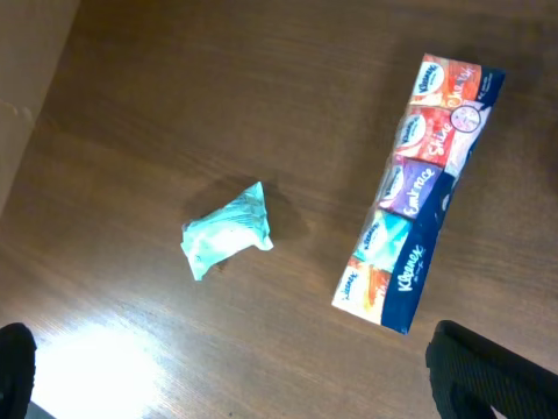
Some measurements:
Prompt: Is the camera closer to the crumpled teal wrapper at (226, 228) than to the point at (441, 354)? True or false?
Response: False.

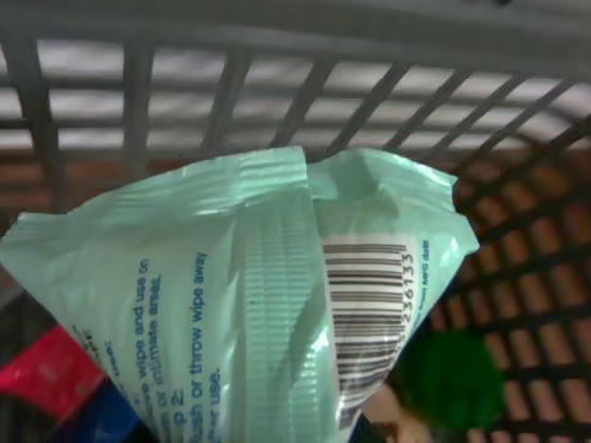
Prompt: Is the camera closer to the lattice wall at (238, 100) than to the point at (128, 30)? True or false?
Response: False.

